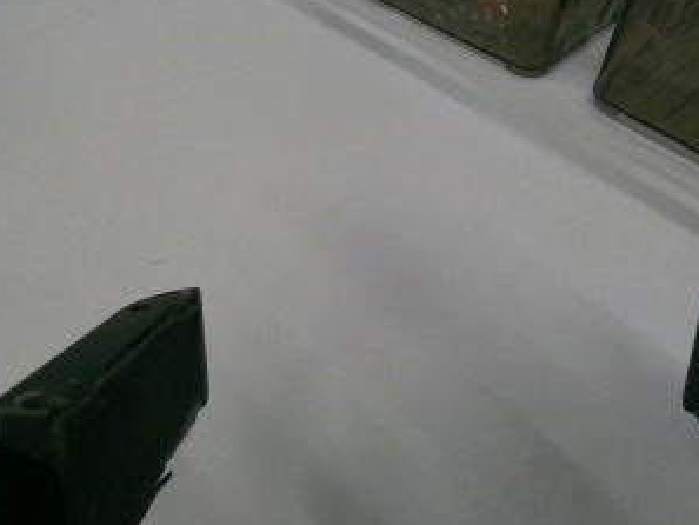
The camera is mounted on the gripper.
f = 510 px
Question: Which is closer to where the photo was taken from, the point at column 387, row 274 or the point at column 22, row 158?
Answer: the point at column 387, row 274

Question: How far is the point at column 187, row 269 from where the picture was taken, in cm?
Answer: ~15.5 cm

Question: Report the depth value at the point at column 436, row 486. (Unit: cm)
Answer: ~11.3 cm

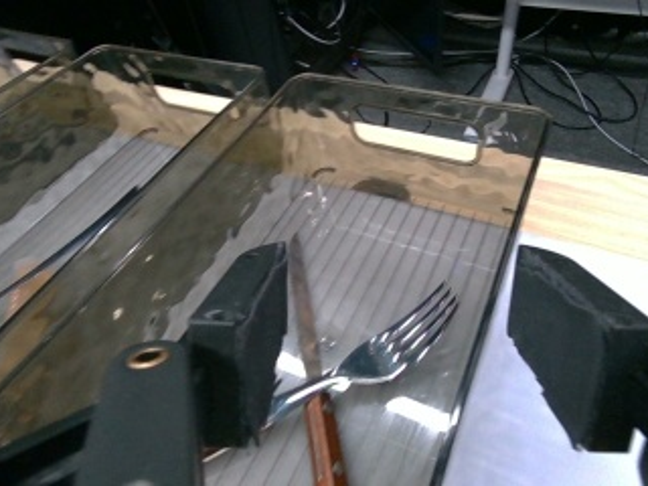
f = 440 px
Question: Which is closer to where the photo was taken from, the point at column 638, row 75 or the point at column 391, row 318?
Answer: the point at column 391, row 318

Question: How far is the point at column 61, row 84 from where the picture was taken, in cm?
Answer: ~33.4 cm

Question: Report the depth value at the point at column 636, row 128. (Unit: cm)
Answer: ~130.2 cm

